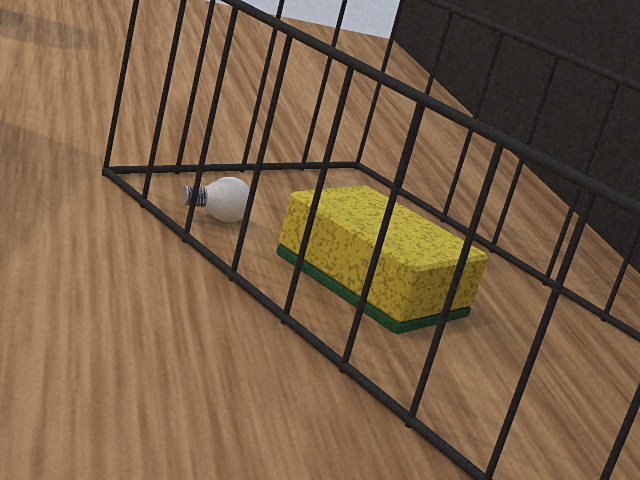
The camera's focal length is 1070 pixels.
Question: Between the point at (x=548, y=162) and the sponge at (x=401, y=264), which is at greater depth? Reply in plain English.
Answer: I think the sponge at (x=401, y=264).

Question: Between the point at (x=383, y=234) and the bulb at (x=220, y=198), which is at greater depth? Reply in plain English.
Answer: I think the bulb at (x=220, y=198).

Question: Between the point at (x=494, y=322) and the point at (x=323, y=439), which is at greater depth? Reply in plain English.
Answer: I think the point at (x=494, y=322).

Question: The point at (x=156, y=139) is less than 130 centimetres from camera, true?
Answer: yes

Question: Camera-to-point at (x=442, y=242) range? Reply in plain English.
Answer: 56.9 centimetres, roughly.

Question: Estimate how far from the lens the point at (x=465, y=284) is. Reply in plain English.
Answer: Roughly 56.5 centimetres from the viewpoint.

